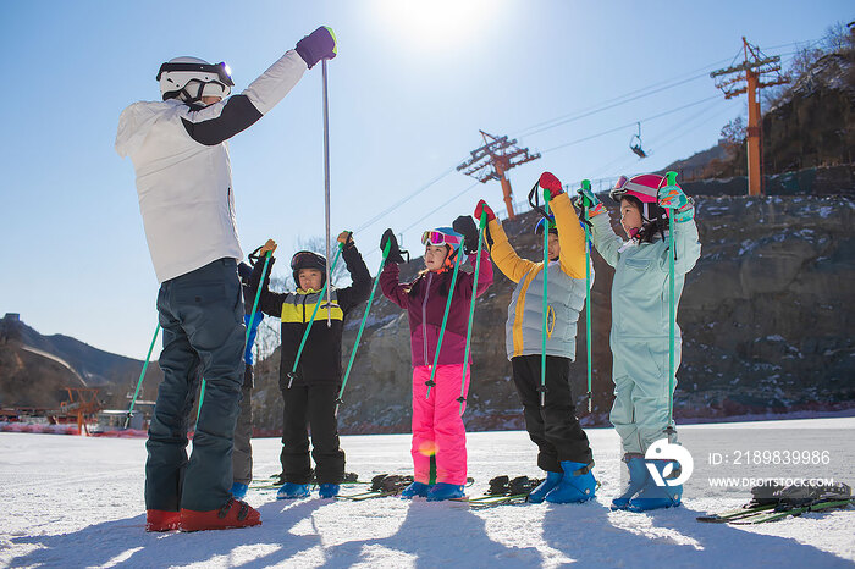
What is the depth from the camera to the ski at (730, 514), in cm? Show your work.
Edge pixels: (696, 520), (774, 511)
True size across the line of sight ≈ 31.4 cm
Size in pixels = √((774 − 696)² + (520 − 511)²) = 79 px
Focal length ≈ 640 px
Distance = focal length × true size / size in pixels = 640 × 31.4 / 79 = 254.4 cm
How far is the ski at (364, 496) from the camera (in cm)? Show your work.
Edge pixels: (337, 499), (396, 492)
True size across the line of sight ≈ 36.7 cm
Size in pixels = √((396 − 337)² + (499 − 492)²) = 59 px
Distance = focal length × true size / size in pixels = 640 × 36.7 / 59 = 398.1 cm
